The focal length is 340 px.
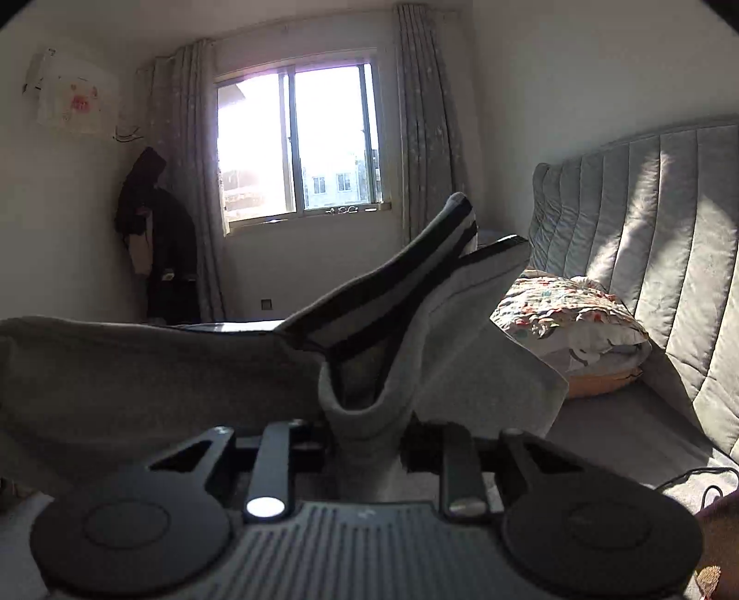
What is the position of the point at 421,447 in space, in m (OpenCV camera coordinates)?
(0.015, 0.034, 0.090)

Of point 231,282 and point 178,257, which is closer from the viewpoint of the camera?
point 178,257

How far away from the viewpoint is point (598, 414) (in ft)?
1.938

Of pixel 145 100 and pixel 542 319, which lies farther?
pixel 145 100

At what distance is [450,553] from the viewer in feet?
0.146

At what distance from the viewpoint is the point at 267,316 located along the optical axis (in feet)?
8.321

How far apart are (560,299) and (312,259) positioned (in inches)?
79.03

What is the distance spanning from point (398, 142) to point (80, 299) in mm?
2402

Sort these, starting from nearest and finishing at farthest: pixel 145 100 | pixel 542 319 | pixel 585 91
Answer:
pixel 542 319
pixel 585 91
pixel 145 100

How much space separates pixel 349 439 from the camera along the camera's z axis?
0.094 metres

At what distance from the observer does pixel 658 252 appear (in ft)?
1.937

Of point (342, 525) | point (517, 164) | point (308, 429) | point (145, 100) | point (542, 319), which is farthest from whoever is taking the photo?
point (145, 100)

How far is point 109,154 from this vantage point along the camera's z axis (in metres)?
1.746

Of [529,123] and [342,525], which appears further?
[529,123]

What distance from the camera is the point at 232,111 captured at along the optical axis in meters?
2.238

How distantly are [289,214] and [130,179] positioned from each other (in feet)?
4.198

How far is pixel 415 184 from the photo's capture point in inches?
85.94

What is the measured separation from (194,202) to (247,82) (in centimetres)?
111.5

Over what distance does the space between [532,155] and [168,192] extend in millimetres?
2425

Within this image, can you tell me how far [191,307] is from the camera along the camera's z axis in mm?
2346

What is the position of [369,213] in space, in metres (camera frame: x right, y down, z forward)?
(0.009, -0.798, 2.375)

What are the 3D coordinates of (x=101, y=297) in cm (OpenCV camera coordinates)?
(-177.6, -18.1, 178.3)

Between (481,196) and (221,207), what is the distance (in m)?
1.904
